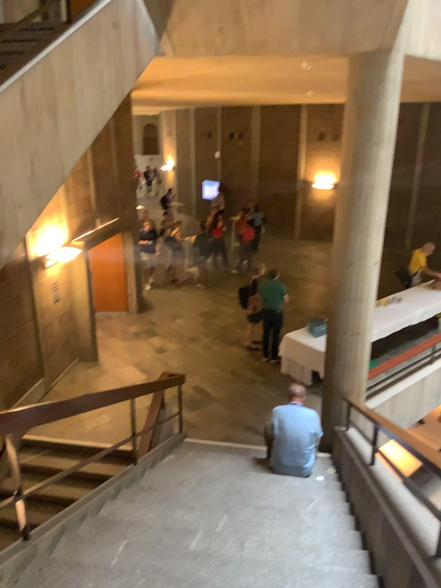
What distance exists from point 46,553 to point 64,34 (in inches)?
122

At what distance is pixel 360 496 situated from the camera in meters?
3.58

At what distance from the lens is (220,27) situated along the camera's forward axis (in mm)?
4672

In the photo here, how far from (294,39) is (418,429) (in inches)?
147

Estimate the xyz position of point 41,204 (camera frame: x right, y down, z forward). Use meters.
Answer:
(-1.08, -0.50, 2.95)

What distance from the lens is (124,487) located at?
390 centimetres

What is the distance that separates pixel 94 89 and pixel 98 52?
0.90 feet

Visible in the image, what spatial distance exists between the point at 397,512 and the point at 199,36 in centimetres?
445

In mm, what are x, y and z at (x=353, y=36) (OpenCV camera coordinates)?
(1217, -2275, 4426)

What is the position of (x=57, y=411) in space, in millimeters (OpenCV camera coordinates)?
(-906, 691, 2727)

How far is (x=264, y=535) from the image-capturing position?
10.4ft

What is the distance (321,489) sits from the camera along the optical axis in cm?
422

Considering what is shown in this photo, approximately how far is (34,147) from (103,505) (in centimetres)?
244

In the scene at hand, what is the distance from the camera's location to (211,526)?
3283 mm

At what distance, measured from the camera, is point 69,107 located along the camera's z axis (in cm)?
318

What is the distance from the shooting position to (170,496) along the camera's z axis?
12.5 feet

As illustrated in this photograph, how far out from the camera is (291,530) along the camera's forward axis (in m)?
3.29
